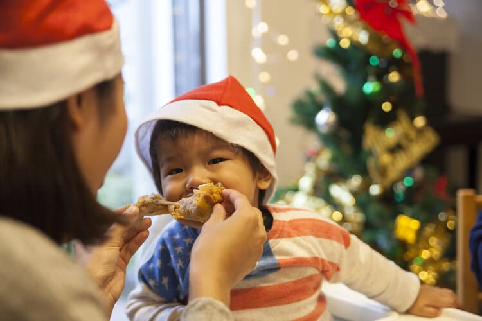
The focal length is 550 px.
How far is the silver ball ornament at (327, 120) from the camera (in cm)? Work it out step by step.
Edges: (326, 107), (326, 133)
Real size: about 11.1 cm
Apparent size = 133 - 107 = 26 px
Depth = focal length * real size / apparent size = 550 * 11.1 / 26 = 234.8 cm
